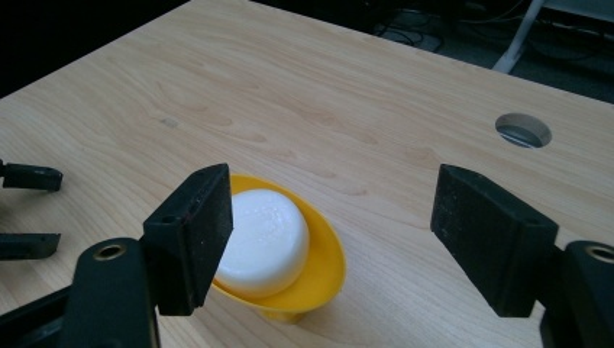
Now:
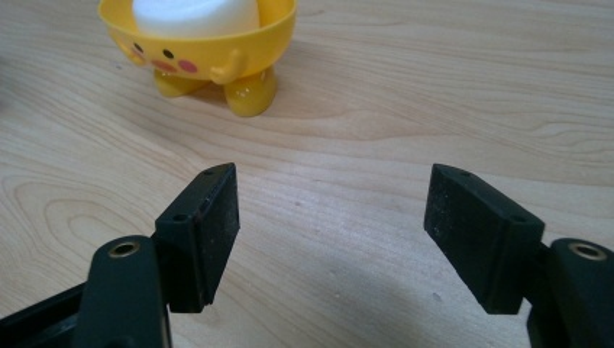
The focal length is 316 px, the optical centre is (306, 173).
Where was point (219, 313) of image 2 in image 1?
out of view
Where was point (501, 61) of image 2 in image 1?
hidden
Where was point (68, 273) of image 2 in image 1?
out of view
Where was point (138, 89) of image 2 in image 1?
hidden
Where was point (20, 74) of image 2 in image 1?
[89, 203]
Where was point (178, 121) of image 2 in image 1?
[222, 310]
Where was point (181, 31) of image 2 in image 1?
[241, 284]
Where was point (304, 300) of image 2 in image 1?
out of view
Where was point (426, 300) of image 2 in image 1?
out of view
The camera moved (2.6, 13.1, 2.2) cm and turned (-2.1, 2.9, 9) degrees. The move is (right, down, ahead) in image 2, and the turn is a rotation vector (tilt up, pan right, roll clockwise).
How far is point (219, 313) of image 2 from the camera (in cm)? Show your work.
In image 1: out of view, so can't triangulate
Depth ≈ 12.9 cm
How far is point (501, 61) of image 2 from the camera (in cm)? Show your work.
In image 1: hidden, so can't triangulate
Depth ≈ 19.6 cm
